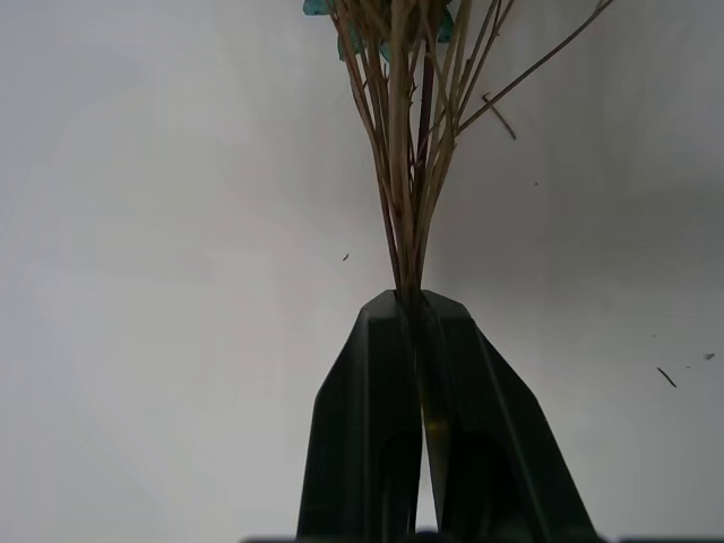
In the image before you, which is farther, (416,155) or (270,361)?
(270,361)

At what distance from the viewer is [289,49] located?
141 millimetres

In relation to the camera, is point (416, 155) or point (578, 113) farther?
point (578, 113)

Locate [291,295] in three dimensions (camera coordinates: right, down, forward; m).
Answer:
(-0.025, 0.008, 0.158)

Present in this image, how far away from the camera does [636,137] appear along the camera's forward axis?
136 millimetres

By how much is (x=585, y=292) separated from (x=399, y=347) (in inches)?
3.85

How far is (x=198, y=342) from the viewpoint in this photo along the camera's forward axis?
166 millimetres

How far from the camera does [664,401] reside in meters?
0.148

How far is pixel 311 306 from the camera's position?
157 mm

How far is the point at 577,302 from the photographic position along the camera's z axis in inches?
5.74

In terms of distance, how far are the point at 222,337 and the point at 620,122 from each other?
0.495ft

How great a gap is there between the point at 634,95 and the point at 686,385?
0.315 ft

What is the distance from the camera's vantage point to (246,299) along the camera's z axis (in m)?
0.161

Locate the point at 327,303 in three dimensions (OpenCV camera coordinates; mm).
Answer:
(-12, 10, 155)

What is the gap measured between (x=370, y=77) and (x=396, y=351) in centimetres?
5.9

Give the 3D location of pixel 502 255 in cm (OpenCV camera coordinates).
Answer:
(4.5, -0.6, 14.3)

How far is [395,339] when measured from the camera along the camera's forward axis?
0.249 ft

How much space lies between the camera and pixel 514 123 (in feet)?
0.443

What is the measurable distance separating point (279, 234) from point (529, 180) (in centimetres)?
8.4

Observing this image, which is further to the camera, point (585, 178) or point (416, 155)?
point (585, 178)
